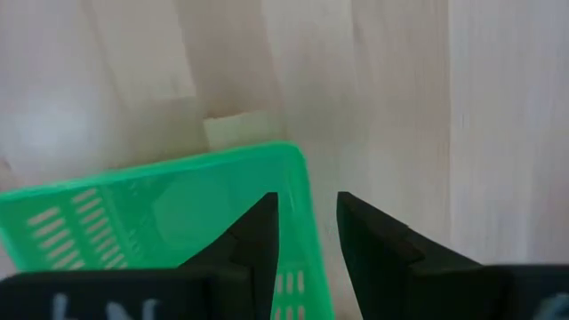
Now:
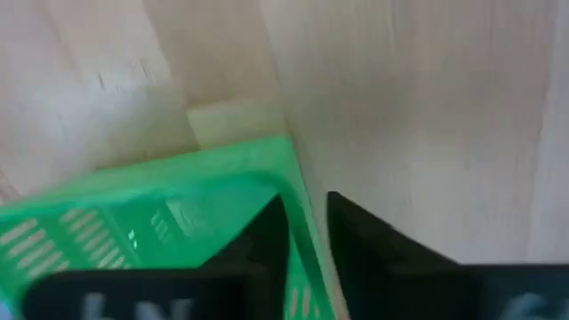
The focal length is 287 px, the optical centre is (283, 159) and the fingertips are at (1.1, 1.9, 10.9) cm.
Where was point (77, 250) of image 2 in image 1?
[87, 240]
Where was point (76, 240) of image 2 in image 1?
[87, 231]
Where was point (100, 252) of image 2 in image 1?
[105, 245]
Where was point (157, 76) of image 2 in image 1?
[184, 91]
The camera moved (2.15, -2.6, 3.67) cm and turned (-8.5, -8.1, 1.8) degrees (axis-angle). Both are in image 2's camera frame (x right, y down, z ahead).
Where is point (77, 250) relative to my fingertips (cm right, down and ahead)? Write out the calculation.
Same point in image 1: (87, 240)
Lens distortion: small
Without the rotation = (87, 240) rotated by (8.5, 8.1, -1.8) degrees = (148, 196)
Disparity in x = 148 - 77 = 71 px
Pixels from centre = 148 - 283 = -135 px
Depth = (focal length * move right - pixels from centre * move ahead) / disparity = (287 * 2.15 - (-135) * 3.67) / 71 = (617.05 - (-495.45)) / 71 = 1112.5 / 71 = 15.7 cm
Right of the camera ~ -11.5 cm
Down from the camera ~ 5.0 cm
From the fingertips = (right, down, depth) - fingertips = (-11.5, 5.0, 15.7) - (1.1, 1.9, 10.9) = (-12.6, 3.1, 4.8) cm
Is that point where the fingertips would close? no
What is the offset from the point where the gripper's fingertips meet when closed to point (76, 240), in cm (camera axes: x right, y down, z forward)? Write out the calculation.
Same point in image 1: (87, 231)
Lens distortion: small
Without the rotation = (87, 231) rotated by (8.5, 8.1, -1.8) degrees = (147, 188)
Disparity in x = 147 - 76 = 71 px
Pixels from centre = 147 - 283 = -136 px
Depth = (focal length * move right - pixels from centre * move ahead) / disparity = (287 * 2.15 - (-136) * 3.67) / 71 = (617.05 - (-499.12)) / 71 = 1116.17 / 71 = 15.7 cm
Right of the camera = (x - centre x) * depth / focal length = (76 - 283) * 15.7 / 287 = -11.3 cm
Down from the camera = (y - centre y) * depth / focal length = (240 - 159) * 15.7 / 287 = 4.4 cm
From the fingertips = (right, down, depth) - fingertips = (-11.3, 4.4, 15.7) - (1.1, 1.9, 10.9) = (-12.4, 2.5, 4.8) cm
Is that point where the fingertips would close? no
